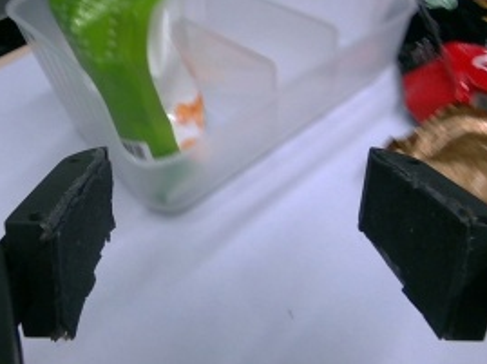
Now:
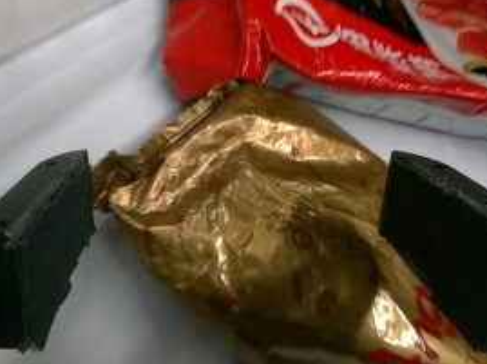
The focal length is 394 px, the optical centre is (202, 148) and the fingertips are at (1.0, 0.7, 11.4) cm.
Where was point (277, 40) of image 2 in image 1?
[478, 81]
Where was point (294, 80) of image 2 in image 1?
out of view
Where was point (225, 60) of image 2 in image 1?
[444, 97]
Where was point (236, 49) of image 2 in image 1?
[451, 90]
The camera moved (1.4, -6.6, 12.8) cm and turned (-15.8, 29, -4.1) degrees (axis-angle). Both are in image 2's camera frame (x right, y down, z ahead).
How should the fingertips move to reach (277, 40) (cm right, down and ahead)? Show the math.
Same point in image 1: (478, 81)
Lens distortion: small
Corrected for the turn = (478, 81) rotated by (15.8, -29, 4.1) degrees = (259, -5)
Disparity in y = -5 - 40 = -45 px
Pixels from centre = -5 - 148 = -153 px
Depth = (focal length · move down - pixels from centre · move ahead) / disparity = (394 · (-6.6) - (-153) · 12.8) / (-45) = (-2600.4 - (-1958.4)) / (-45) = -642 / (-45) = 14.3 cm
Right of the camera = (x - centre x) · depth / focal length = (277 - 202) · 14.3 / 394 = 2.7 cm
Down from the camera = (y - centre y) · depth / focal length = (40 - 148) · 14.3 / 394 = -3.9 cm
From the fingertips = (right, down, depth) - fingertips = (2.7, -3.9, 14.3) - (1.0, 0.7, 11.4) = (1.7, -4.6, 2.9) cm
Between the fingers? no
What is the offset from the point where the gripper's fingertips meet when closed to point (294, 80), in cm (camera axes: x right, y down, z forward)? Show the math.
Same point in image 1: out of view, so can't triangulate
Depth by eye ≈ 14.2 cm
Right of the camera = (x - centre x) · depth / focal length = (294 - 202) · 14.2 / 394 = 3.3 cm
Down from the camera = (y - centre y) · depth / focal length = (80 - 148) · 14.2 / 394 = -2.5 cm
From the fingertips = (right, down, depth) - fingertips = (3.3, -2.5, 14.2) - (1.0, 0.7, 11.4) = (2.3, -3.2, 2.8) cm
Between the fingers? no
